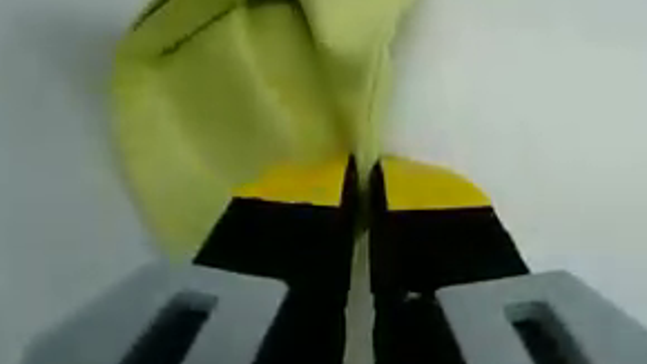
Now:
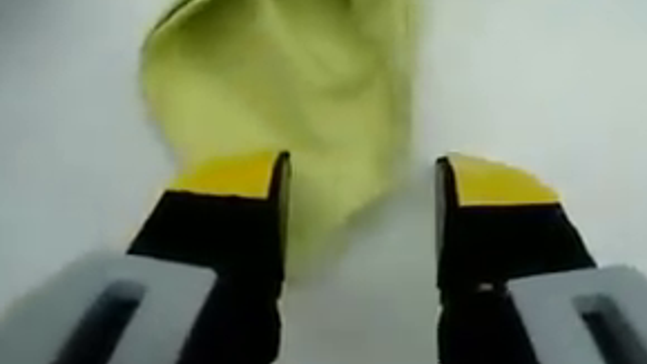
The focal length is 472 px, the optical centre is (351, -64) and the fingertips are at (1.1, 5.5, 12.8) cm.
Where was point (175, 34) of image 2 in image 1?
[146, 59]
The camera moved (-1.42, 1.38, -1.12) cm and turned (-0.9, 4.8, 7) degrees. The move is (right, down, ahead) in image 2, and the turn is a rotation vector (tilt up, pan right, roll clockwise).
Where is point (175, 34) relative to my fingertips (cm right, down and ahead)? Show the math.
Same point in image 1: (146, 59)
Lens distortion: too large to triangulate
Estimated depth ≈ 14.6 cm
Right of the camera ≈ -5.8 cm
Down from the camera ≈ 3.2 cm
From the fingertips = (right, down, depth) - fingertips = (-5.8, 3.2, 14.6) - (1.1, 5.5, 12.8) = (-6.9, -2.3, 1.8) cm
Would closing now pinch that exact spot? no
